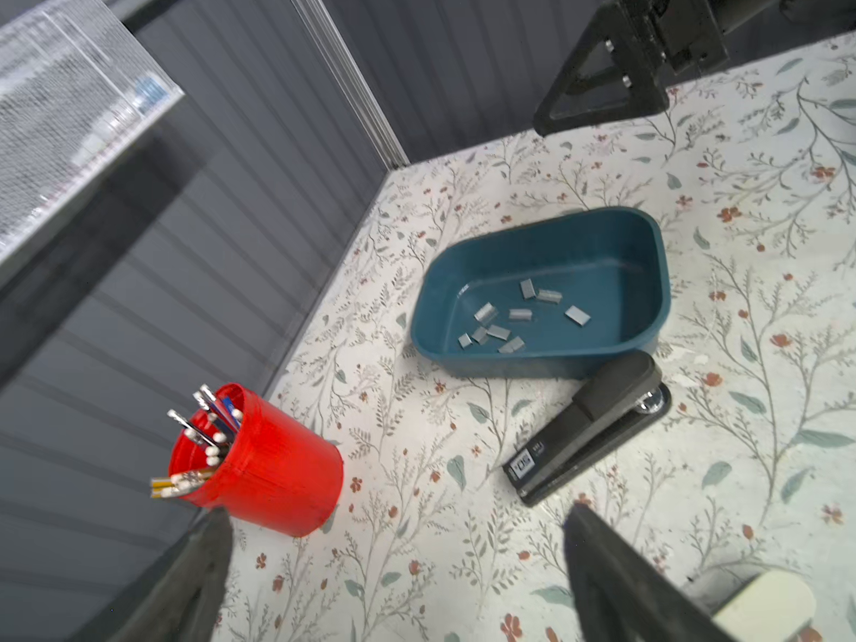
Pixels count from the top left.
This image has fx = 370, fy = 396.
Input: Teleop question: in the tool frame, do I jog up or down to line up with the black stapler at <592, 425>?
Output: down
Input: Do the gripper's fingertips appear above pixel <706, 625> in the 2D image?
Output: yes
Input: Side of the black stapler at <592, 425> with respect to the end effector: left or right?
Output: right
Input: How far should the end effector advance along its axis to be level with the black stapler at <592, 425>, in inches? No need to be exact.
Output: 6
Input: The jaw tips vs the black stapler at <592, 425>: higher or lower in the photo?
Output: lower
